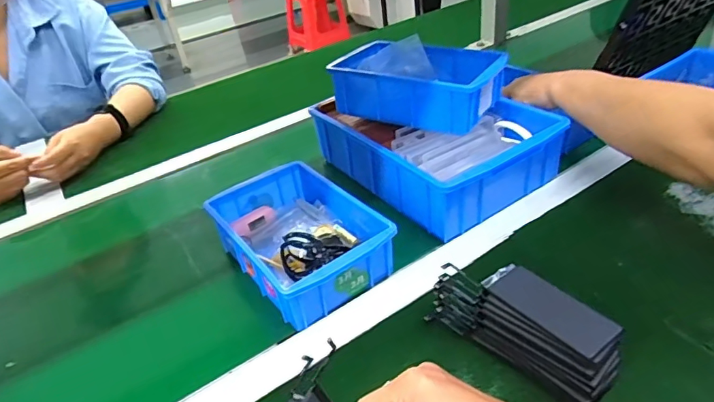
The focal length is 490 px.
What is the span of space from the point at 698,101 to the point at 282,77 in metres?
0.781

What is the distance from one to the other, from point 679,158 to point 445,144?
0.237 metres

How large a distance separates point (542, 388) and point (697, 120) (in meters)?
0.293

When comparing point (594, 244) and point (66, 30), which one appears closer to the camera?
point (594, 244)

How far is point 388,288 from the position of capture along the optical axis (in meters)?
0.476

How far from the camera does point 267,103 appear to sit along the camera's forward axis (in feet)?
3.062

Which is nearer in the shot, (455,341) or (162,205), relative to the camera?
(455,341)

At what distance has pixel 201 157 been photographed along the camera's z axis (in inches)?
31.09

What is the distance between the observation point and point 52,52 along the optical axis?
36.73 inches

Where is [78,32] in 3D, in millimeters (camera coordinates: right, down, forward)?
(-544, -329, 937)

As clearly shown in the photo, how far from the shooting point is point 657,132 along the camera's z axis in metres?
0.505

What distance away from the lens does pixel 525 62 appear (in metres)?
1.156

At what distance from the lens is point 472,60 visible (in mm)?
641

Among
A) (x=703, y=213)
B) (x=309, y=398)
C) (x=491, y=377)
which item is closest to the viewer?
(x=309, y=398)

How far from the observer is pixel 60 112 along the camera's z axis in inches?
38.34

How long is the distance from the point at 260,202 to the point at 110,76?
56.6cm

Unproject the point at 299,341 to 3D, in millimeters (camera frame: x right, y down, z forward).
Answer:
(-53, 130, 457)

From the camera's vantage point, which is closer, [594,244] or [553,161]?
[594,244]

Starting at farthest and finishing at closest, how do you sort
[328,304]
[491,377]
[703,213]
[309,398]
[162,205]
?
1. [162,205]
2. [703,213]
3. [328,304]
4. [491,377]
5. [309,398]

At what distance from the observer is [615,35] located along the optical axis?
0.664m

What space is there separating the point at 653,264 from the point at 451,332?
215mm

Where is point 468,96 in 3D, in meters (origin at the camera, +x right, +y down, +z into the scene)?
(0.123, -0.116, 0.538)

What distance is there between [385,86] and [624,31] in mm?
352
